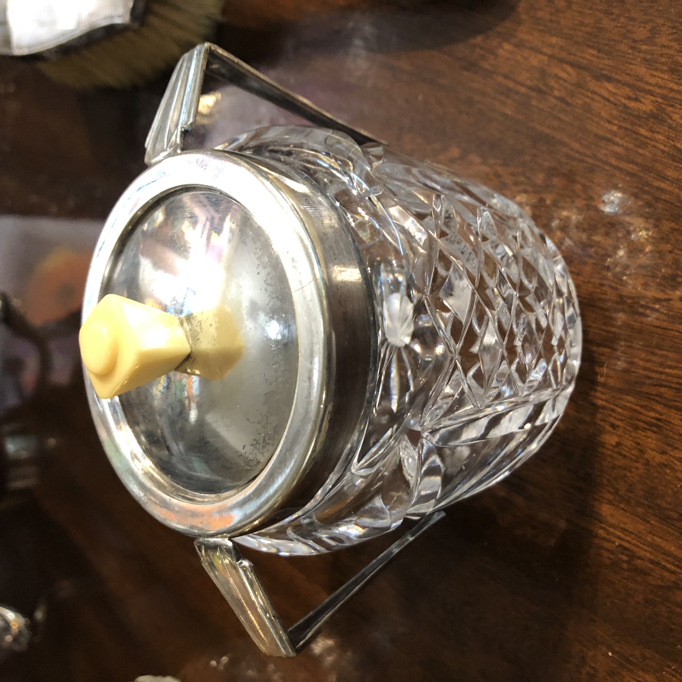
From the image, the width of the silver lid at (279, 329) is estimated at 9.5 centimeters.
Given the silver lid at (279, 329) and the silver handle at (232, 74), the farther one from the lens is the silver handle.
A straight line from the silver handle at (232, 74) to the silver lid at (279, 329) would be 10.2 centimeters long.
